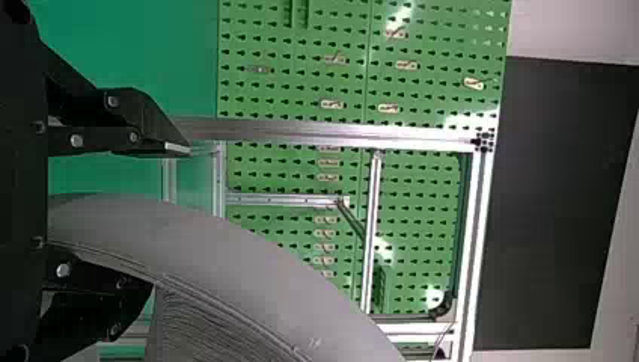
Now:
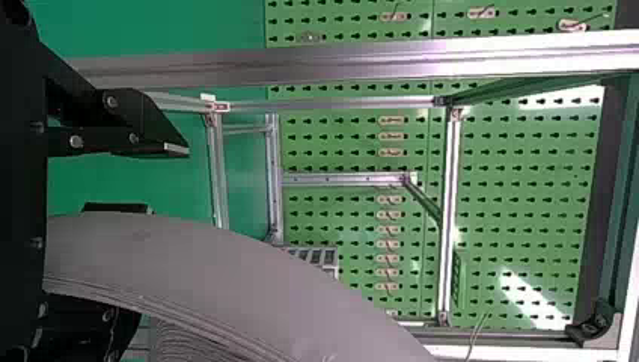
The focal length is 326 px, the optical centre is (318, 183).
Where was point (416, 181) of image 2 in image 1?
[349, 204]
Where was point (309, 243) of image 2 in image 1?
hidden
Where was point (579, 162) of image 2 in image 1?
hidden
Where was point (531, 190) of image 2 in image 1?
[443, 215]
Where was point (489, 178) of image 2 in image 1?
[410, 203]
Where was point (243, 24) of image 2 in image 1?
[198, 55]
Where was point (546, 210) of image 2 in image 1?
[454, 232]
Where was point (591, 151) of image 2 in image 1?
hidden
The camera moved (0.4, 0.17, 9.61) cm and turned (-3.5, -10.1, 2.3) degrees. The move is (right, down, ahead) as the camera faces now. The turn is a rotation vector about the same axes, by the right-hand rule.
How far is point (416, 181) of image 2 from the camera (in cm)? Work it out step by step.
Match in image 1: (349, 204)
Lens distortion: small
Corrected for the turn = (349, 204) rotated by (3.5, 10.1, -2.3) degrees = (409, 182)
Parallax in x = 409 − 416 = -7 px, too small to triangulate
Depth by eye ≈ 101.3 cm
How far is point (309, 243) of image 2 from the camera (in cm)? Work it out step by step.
Match in image 1: hidden, so can't triangulate
Depth by eye ≈ 107.4 cm
